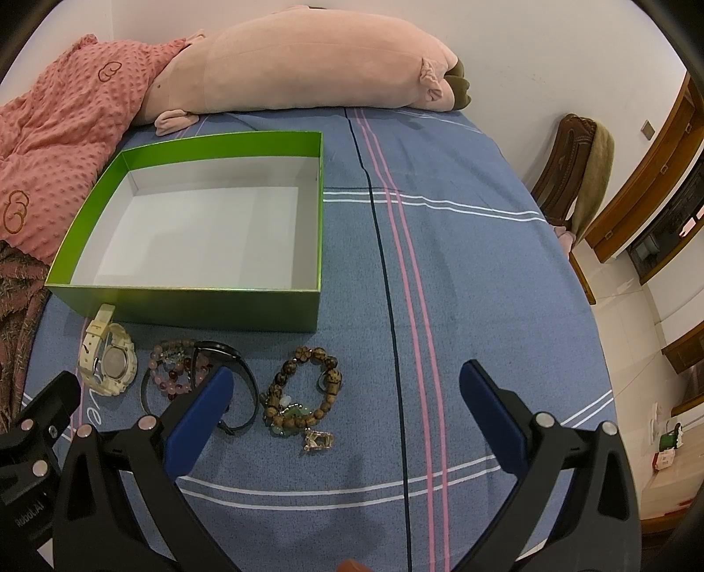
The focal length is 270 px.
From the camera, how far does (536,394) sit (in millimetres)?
251

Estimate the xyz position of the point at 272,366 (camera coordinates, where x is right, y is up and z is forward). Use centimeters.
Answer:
(-7.0, -7.3, 23.5)

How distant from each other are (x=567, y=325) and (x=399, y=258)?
0.922 ft

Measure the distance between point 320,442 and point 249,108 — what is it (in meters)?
0.528

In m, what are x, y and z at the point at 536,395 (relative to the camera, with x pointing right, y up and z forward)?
(0.229, -0.131, 0.250)

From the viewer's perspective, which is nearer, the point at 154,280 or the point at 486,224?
the point at 154,280

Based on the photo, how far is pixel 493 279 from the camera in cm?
31.5

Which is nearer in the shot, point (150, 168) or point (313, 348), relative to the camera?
point (313, 348)

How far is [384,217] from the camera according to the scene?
0.333 meters

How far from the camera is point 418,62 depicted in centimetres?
35.3

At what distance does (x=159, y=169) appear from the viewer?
0.289m

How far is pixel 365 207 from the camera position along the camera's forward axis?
1.104 feet

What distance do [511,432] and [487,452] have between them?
0.214 metres

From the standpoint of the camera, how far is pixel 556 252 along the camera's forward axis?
36.6cm

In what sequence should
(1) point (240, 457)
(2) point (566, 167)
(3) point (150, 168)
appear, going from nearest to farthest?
(1) point (240, 457)
(3) point (150, 168)
(2) point (566, 167)

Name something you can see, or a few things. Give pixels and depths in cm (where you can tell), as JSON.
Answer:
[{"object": "black watch", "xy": [237, 378]}, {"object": "empty green box", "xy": [185, 303], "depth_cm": 19.4}, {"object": "metal bangle", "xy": [174, 372]}, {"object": "wooden chair", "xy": [572, 175]}, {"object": "long pink plush", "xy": [299, 61], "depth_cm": 33.2}, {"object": "cream watch", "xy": [108, 357]}]

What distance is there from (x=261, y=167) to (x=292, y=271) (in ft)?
0.548

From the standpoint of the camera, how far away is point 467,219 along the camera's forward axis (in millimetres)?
356
